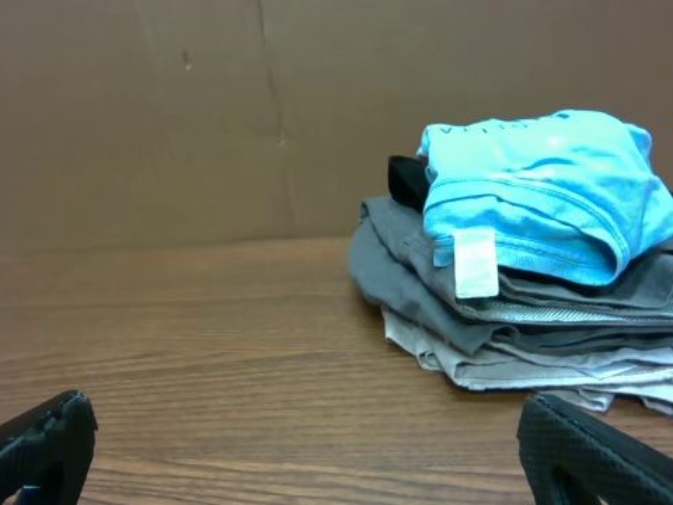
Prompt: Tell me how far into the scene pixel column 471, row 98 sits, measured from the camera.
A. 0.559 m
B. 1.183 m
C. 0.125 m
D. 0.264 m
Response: A

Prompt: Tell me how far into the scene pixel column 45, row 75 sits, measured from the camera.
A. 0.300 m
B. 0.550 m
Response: B

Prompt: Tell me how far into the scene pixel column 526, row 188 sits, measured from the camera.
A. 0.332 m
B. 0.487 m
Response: A

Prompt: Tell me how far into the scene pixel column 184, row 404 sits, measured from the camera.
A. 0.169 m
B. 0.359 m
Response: B

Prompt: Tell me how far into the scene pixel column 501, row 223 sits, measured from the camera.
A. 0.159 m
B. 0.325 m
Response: B

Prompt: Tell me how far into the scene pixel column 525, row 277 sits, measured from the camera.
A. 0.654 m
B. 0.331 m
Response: B

